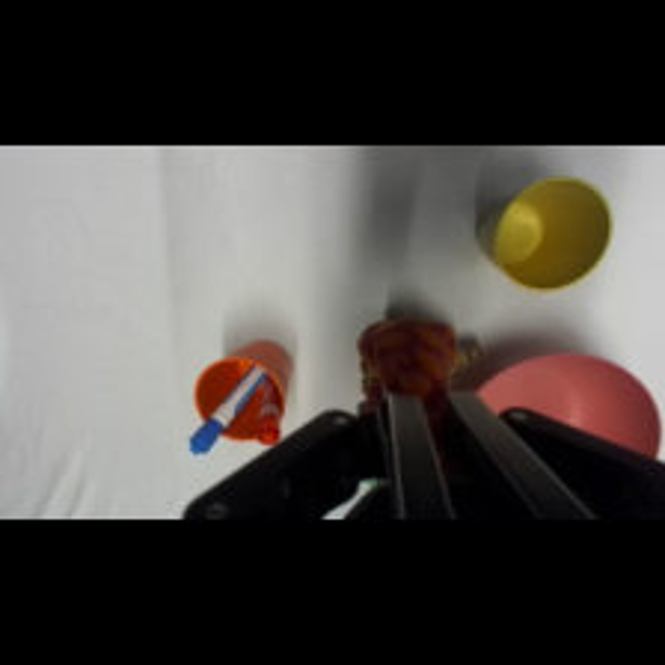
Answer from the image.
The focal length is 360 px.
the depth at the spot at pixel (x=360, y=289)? 35.2cm.
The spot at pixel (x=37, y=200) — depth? 35.2cm.
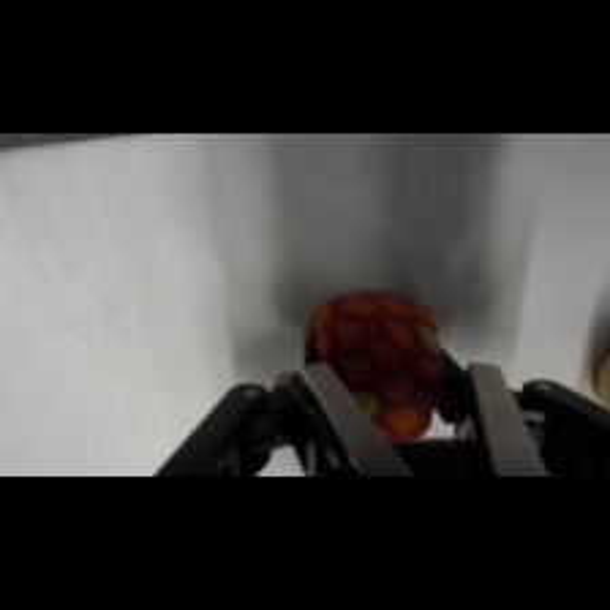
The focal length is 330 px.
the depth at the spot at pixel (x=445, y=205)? 14.8cm.
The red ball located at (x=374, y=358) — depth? 12.2cm.
